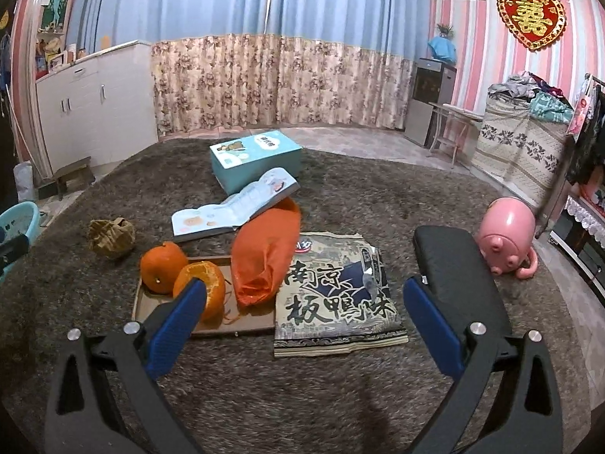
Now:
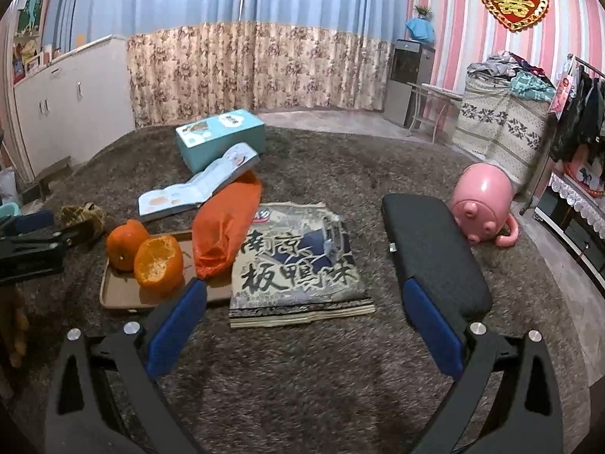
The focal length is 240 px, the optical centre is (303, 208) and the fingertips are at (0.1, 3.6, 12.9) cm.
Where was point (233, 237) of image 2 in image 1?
[277, 268]
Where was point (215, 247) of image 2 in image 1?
[259, 277]
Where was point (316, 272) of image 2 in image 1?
[357, 305]
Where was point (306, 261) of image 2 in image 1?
[348, 294]
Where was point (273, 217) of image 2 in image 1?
[314, 248]
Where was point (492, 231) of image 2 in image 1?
[515, 264]
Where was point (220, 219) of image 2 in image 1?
[263, 249]
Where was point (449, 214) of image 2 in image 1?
[476, 247]
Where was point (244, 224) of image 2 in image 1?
[287, 254]
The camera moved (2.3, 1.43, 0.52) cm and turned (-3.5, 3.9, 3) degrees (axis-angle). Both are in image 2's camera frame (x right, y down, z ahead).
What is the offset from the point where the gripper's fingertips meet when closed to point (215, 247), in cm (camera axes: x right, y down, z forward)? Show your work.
In image 1: (259, 277)
Lens distortion: too large to triangulate
Estimated depth ≈ 16.5 cm
Right of the camera ≈ -6.4 cm
Down from the camera ≈ 2.9 cm
From the fingertips = (right, down, depth) - fingertips = (-6.4, 2.9, 16.5) - (0.1, 3.6, 12.9) = (-6.5, -0.7, 3.6) cm
Between the fingers? no
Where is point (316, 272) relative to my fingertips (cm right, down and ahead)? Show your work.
In image 1: (357, 305)
Lens distortion: too large to triangulate
Estimated depth ≈ 16.4 cm
Right of the camera = (x - centre x) * depth / focal length = (316 - 303) * 16.4 / 240 = 0.9 cm
Down from the camera = (y - centre y) * depth / focal length = (272 - 208) * 16.4 / 240 = 4.4 cm
From the fingertips = (right, down, depth) - fingertips = (0.9, 4.4, 16.4) - (0.1, 3.6, 12.9) = (0.8, 0.8, 3.5) cm
Between the fingers? no
